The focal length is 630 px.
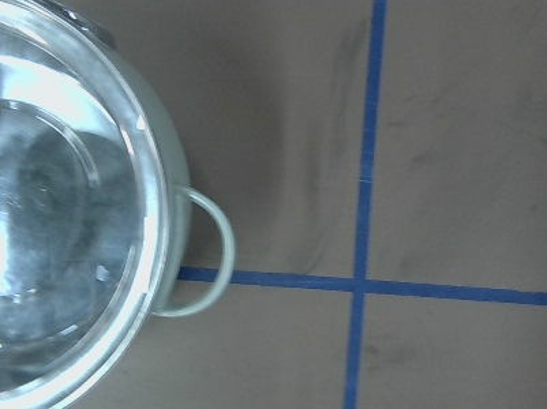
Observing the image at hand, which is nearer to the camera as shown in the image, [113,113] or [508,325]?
[113,113]

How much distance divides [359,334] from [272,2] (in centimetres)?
25.1

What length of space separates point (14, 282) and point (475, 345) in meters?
0.33

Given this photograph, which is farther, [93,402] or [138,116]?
[93,402]

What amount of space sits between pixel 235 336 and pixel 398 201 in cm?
15.6

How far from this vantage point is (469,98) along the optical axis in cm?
46.7

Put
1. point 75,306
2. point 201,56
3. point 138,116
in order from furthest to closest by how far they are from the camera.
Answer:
1. point 201,56
2. point 75,306
3. point 138,116

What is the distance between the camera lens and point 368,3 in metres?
0.46

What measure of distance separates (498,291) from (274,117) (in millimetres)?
209

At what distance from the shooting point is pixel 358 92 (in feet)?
1.51

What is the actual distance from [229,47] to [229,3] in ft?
0.10

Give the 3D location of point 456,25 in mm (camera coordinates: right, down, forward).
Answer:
(132, -130, 464)

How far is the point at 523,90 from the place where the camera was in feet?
1.54

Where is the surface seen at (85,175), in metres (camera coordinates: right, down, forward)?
(-0.105, -0.016, 0.347)

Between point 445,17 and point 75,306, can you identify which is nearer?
point 75,306

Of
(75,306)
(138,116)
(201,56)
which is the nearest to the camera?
(138,116)

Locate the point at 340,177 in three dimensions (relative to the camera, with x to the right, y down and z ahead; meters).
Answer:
(0.049, -0.019, 0.464)

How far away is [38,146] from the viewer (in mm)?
348

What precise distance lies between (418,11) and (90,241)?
285 mm

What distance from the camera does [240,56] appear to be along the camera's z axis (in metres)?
0.45

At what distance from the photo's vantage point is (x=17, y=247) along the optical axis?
347 millimetres

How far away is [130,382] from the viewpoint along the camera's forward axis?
1.514ft

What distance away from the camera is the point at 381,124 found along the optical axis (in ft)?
1.52
